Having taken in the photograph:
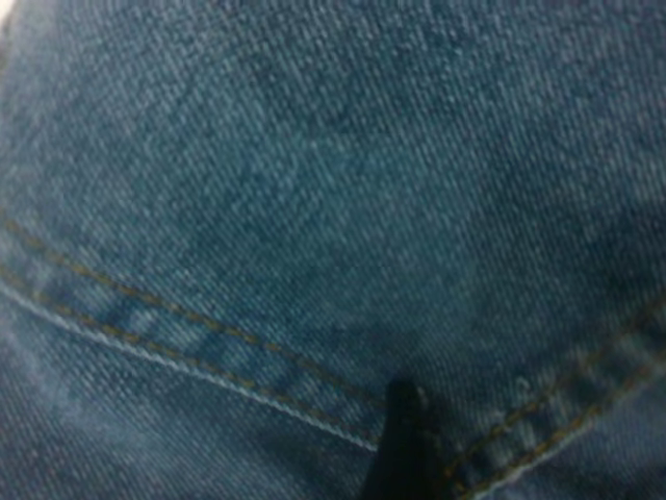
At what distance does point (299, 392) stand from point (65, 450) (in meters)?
0.045

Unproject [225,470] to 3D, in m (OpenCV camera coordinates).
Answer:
(-0.019, 0.040, 0.117)

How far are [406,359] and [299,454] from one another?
0.026 metres

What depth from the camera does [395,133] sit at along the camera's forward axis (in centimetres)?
10.4

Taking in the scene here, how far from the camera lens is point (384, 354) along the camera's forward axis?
0.113 m

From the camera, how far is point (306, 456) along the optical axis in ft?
0.382

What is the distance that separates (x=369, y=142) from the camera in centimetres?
10.4

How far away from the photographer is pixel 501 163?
10.5cm

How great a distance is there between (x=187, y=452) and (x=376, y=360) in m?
0.039

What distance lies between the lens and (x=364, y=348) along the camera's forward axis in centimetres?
11.3

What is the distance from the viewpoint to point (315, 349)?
11.3cm

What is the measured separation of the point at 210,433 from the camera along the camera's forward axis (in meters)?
0.116

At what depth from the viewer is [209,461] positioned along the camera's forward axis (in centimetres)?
11.7

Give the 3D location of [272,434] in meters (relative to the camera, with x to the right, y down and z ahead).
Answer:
(-0.010, 0.033, 0.115)

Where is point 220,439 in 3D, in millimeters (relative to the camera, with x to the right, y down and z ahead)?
(-20, 33, 116)
